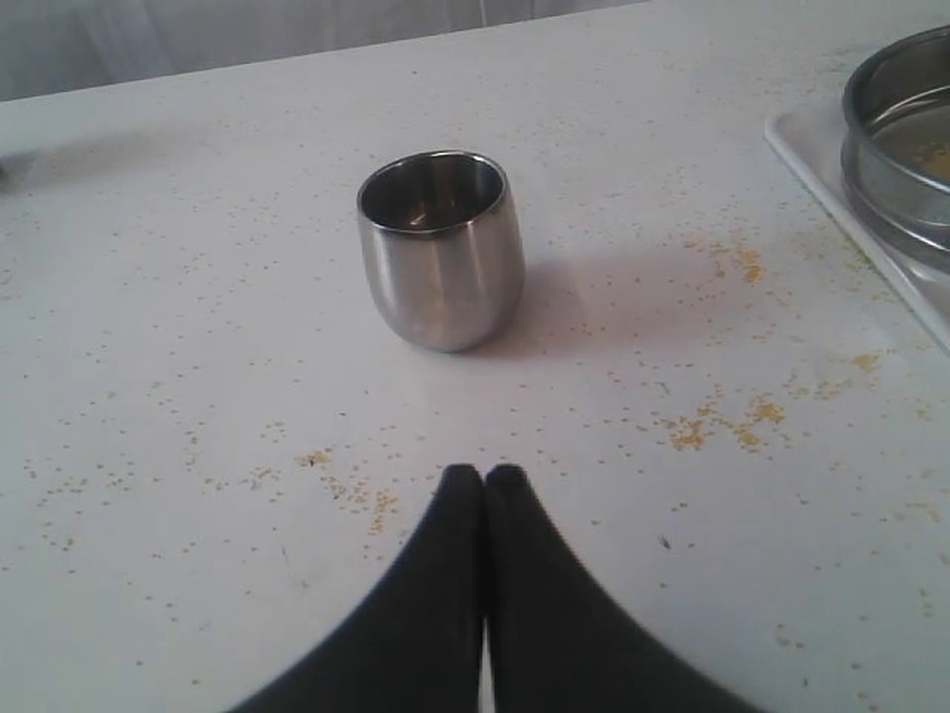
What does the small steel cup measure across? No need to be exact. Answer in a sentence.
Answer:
The small steel cup measures 7 centimetres across.
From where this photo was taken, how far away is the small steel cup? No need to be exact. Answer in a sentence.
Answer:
The small steel cup sits 30 centimetres from the camera.
